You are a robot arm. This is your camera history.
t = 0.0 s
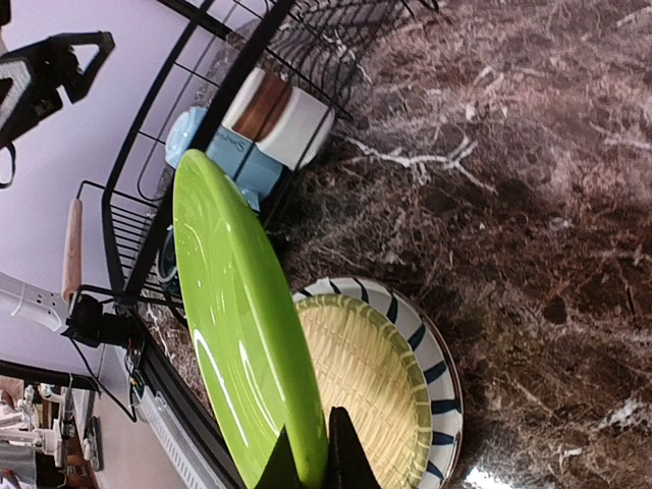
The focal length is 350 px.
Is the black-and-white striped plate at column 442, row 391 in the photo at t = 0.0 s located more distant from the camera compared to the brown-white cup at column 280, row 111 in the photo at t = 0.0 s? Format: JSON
{"result": false}

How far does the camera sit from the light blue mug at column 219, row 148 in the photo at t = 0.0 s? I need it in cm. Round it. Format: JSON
{"result_cm": 32}

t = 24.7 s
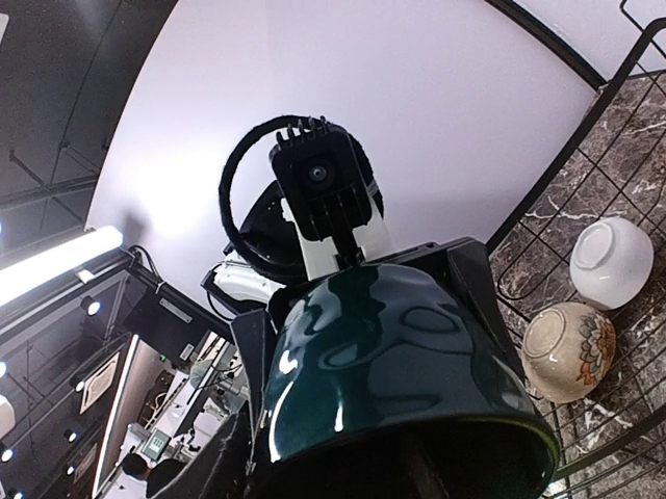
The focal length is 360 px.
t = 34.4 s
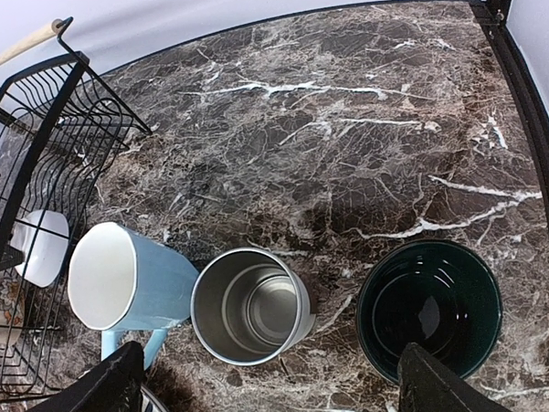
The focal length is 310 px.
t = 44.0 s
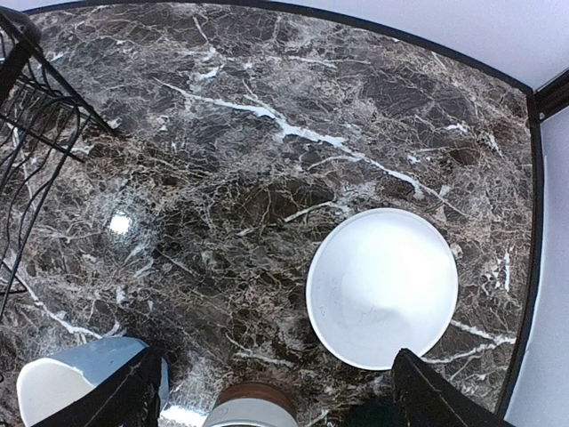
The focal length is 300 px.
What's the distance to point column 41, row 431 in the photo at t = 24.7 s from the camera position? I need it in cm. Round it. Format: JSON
{"result_cm": 304}

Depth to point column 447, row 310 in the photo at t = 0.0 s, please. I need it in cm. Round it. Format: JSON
{"result_cm": 23}

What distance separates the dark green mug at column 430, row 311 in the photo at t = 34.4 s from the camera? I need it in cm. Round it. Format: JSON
{"result_cm": 22}

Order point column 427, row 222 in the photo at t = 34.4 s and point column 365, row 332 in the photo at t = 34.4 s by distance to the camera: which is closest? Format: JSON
{"result": "point column 365, row 332 in the photo at t = 34.4 s"}

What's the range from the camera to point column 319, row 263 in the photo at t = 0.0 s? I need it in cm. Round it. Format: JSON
{"result_cm": 33}

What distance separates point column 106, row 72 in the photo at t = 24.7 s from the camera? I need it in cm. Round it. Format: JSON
{"result_cm": 230}

